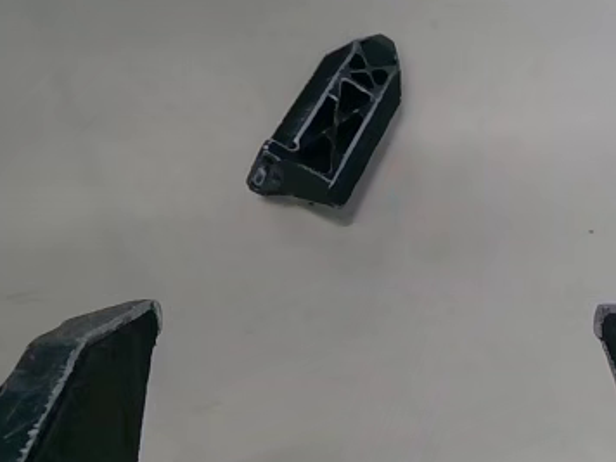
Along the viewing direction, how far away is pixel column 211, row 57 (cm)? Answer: 20 centimetres.
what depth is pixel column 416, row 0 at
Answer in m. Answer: 0.23 metres.
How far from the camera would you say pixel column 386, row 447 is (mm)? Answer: 153 millimetres.
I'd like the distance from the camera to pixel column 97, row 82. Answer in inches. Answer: 8 inches.
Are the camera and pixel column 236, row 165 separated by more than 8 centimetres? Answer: Yes.
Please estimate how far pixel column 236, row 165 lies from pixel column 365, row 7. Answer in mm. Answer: 78 millimetres.
